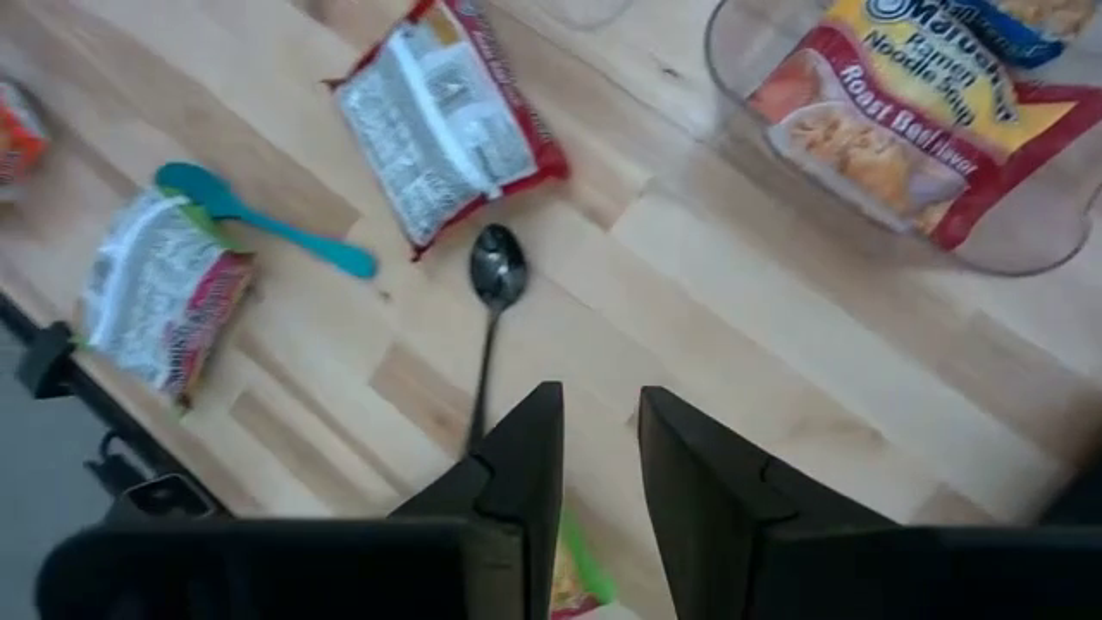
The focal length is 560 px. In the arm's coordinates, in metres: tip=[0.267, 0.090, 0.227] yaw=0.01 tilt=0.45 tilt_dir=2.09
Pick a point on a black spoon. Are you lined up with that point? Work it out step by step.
Black spoon: pixel (500, 266)
Going straight down, the gripper lands at: (660, 357)
Gap right in the image: about -0.096 m
Gap up in the image: about 0.056 m
Image right, in the arm's axes = (cos(yaw), sin(yaw)) = (cos(0.01), sin(0.01)) = (1.000, 0.010)
Image up, in the arm's axes = (-sin(yaw), cos(yaw)) = (-0.010, 1.000)
Move = gap right * image right + gap up * image up = -0.096 * (1.000, 0.010) + 0.056 * (-0.010, 1.000) = (-0.097, 0.055) m
Target = tip + move = (0.267, 0.090) + (-0.097, 0.055) = (0.170, 0.145) m
Length of the move = sqrt((-0.097)^2 + 0.055^2) = 0.112 m
Lined up (within 0.02 m)? 0.112 >= 0.02, so no
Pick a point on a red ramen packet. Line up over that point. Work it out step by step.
Red ramen packet: pixel (904, 119)
Going straight down, the gripper lands at: (660, 357)
Gap right in the image: about 0.119 m
Gap up in the image: about 0.119 m
Image right, in the arm's axes = (cos(yaw), sin(yaw)) = (cos(0.01), sin(0.01)) = (1.000, 0.010)
Image up, in the arm's axes = (-sin(yaw), cos(yaw)) = (-0.010, 1.000)
Move = gap right * image right + gap up * image up = 0.119 * (1.000, 0.010) + 0.119 * (-0.010, 1.000) = (0.118, 0.120) m
Target = tip + move = (0.267, 0.090) + (0.118, 0.120) = (0.385, 0.210) m
Length of the move = sqrt(0.118^2 + 0.120^2) = 0.168 m
Lined up before moving (within 0.02 m)? 0.168 >= 0.02, so no
